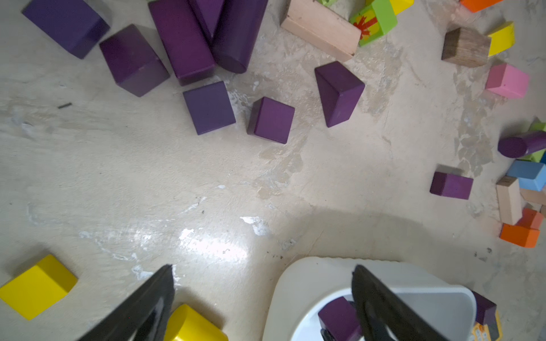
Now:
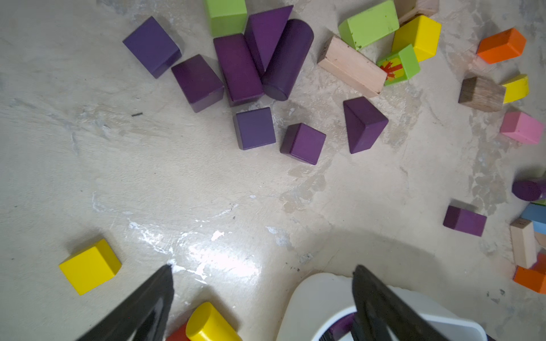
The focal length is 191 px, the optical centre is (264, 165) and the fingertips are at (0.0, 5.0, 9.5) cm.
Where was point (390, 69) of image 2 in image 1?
[364, 25]
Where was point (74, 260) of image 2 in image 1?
[13, 283]
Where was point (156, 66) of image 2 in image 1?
[73, 42]
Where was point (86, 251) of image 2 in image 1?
[26, 271]
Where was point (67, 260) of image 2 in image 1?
[7, 284]
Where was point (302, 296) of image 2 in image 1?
[287, 283]
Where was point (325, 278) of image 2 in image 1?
[310, 262]
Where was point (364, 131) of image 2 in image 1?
[339, 100]
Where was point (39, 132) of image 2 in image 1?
out of view
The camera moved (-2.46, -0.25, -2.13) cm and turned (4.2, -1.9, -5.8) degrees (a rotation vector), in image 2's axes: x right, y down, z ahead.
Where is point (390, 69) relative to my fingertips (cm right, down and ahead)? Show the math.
Match in image 1: (364, 25)
Lens distortion: small, but non-square pixels can throw off triangulation
Estimated depth ~ 20.7 cm
Right of the camera ~ 13.7 cm
Down from the camera ~ -9.8 cm
From the fingertips = (right, down, depth) - fingertips = (13.7, -9.8, 20.7) - (0.0, 5.0, 9.5) = (13.7, -14.8, 11.2) cm
Would closing now pinch that exact spot? no
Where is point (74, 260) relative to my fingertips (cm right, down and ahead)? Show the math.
Match in image 1: (13, 283)
Lens distortion: small
With the camera's turn undone = (13, 283) rotated by (-4.2, 1.9, 5.8) degrees = (8, 271)
Parallax in x = 8 - 74 = -66 px
Pixels from centre = 8 - 264 = -256 px
Depth = (focal length * move right - pixels from centre * move ahead) / parallax = (191 * (-2.46) - (-256) * (-2.13)) / (-66) = (-469.86 - 545.28) / (-66) = -1015.14 / (-66) = 15.4 cm
Right of the camera ~ -15.3 cm
Down from the camera ~ 7.3 cm
From the fingertips = (right, down, depth) - fingertips = (-15.3, 7.3, 15.4) - (0.0, 5.0, 9.5) = (-15.3, 2.3, 5.9) cm
Would closing now pinch that exact spot? no
